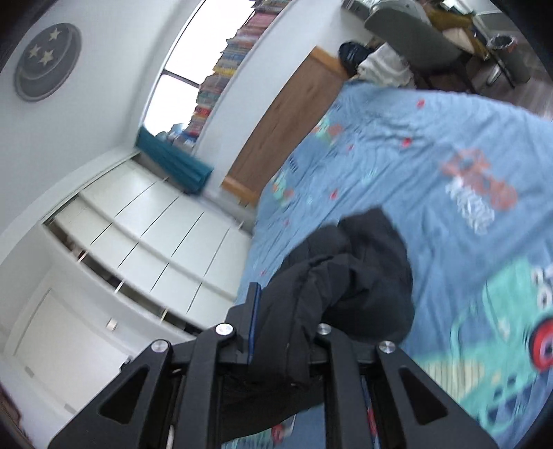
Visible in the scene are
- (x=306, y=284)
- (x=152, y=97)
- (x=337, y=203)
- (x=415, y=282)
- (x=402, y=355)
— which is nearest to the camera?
(x=402, y=355)

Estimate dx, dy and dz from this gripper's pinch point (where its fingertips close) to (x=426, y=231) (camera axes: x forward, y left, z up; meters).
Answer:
(0.198, -0.292, 0.038)

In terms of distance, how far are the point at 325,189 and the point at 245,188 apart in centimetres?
121.7

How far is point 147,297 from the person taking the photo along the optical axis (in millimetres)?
1210

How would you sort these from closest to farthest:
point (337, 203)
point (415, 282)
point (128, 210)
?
point (415, 282) → point (337, 203) → point (128, 210)

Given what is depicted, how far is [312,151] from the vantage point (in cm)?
132.3

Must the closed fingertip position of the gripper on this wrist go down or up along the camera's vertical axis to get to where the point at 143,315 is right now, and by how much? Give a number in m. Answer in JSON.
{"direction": "down", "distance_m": 0.492}

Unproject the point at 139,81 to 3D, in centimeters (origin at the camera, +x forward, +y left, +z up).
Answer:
(136.1, 131.5, 148.3)

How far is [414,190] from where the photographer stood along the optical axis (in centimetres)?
40.6

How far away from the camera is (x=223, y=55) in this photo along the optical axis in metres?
1.28

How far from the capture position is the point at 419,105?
51.8 centimetres

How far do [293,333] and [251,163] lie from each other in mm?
1893

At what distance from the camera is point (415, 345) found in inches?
8.96

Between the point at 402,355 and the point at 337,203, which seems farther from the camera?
the point at 337,203

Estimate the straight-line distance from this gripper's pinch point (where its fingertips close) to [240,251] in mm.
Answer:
1834

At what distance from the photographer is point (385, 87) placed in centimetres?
89.5

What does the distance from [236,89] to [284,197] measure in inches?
40.74

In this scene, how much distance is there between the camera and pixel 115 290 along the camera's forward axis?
105.4 cm

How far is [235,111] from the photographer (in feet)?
5.22

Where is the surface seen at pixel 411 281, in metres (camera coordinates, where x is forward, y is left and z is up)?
(0.299, -0.237, -0.085)

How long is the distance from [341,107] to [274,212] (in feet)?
2.91

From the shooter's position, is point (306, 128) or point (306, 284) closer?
point (306, 284)

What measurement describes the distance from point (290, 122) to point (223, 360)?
1.75 m

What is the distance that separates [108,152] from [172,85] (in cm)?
97.3

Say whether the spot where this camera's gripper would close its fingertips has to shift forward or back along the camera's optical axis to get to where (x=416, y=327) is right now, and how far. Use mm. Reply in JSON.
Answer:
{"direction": "forward", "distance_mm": 116}

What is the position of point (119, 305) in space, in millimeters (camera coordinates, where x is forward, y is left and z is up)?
(1076, 1035, -493)

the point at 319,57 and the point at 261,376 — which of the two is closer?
the point at 261,376
